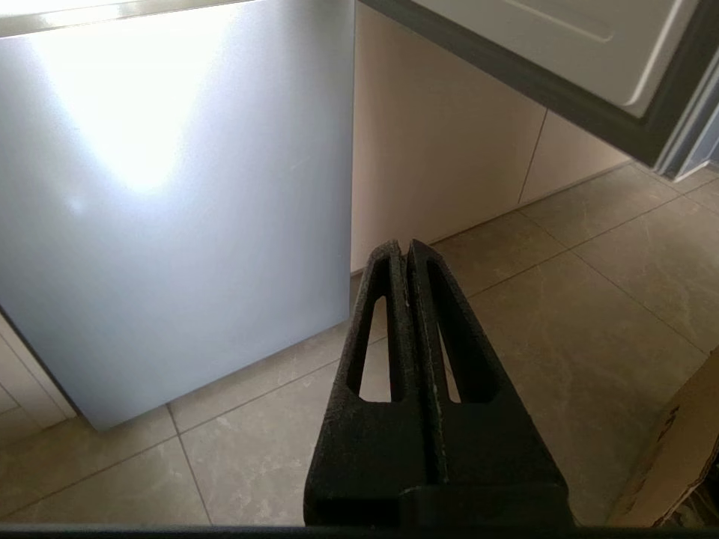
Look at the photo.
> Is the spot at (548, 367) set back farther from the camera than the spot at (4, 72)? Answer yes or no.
Yes
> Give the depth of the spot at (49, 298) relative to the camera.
The camera is 30.1 inches from the spot at (49, 298).
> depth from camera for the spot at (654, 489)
Estimated at 31.2 inches.
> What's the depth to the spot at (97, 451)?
Close to 39.7 inches.
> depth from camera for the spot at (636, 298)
The spot at (636, 298) sits about 52.8 inches away.
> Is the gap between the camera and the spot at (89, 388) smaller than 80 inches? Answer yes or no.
Yes
